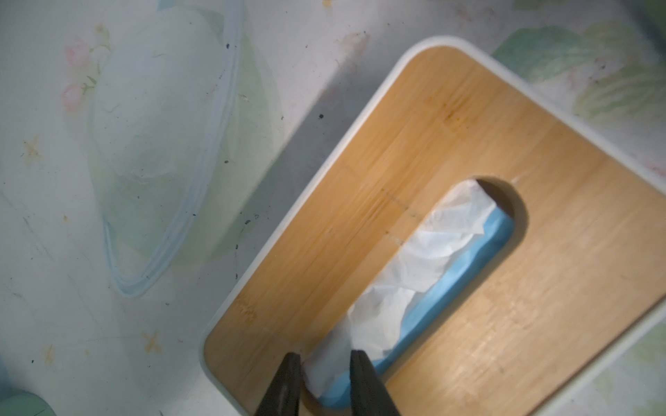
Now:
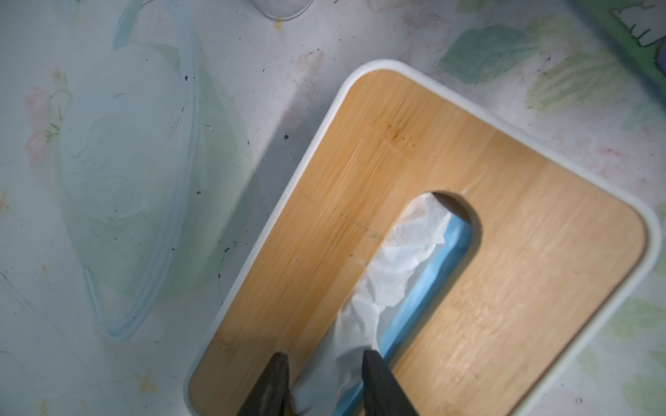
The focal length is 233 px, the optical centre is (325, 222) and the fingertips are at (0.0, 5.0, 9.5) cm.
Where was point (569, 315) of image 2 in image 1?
[606, 321]
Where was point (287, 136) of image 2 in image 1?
[321, 116]
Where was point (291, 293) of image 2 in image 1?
[320, 263]
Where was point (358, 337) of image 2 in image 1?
[378, 319]
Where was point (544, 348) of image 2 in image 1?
[577, 350]
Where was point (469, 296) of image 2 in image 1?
[505, 288]
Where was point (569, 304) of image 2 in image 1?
[607, 309]
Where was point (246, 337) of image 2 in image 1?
[269, 302]
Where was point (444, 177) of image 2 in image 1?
[495, 163]
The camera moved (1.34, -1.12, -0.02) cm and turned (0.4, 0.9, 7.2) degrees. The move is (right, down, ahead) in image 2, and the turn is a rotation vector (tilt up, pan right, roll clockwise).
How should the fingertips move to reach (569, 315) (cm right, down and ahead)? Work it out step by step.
In image 1: (606, 321)
Lens distortion: small
Corrected for the turn = (606, 321) rotated by (-0.4, -0.9, -7.2) degrees = (608, 286)
Parallax in x = 608 - 569 = 39 px
Pixels from centre = 608 - 325 = 283 px
Depth = (focal length × move right - pixels from centre × move ahead) / parallax = (233 × 1.34 - 283 × (-0.02)) / 39 = (312.22 - (-5.66)) / 39 = 317.88 / 39 = 8.2 cm
Right of the camera ≈ 8.7 cm
Down from the camera ≈ 3.0 cm
Offset = (right, down, depth) - fingertips = (8.7, 3.0, 8.2) - (0.0, 5.0, 9.5) = (8.7, -2.0, -1.3) cm
Is that point where the fingertips would close? no
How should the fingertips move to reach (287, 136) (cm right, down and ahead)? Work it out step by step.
In image 1: (321, 116)
Lens distortion: small, but non-square pixels can throw off triangulation
Estimated depth ≈ 16.7 cm
Right of the camera ≈ -2.8 cm
Down from the camera ≈ -5.7 cm
Offset = (right, down, depth) - fingertips = (-2.8, -5.7, 16.7) - (0.0, 5.0, 9.5) = (-2.8, -10.7, 7.2) cm
Is that point where the fingertips would close? no
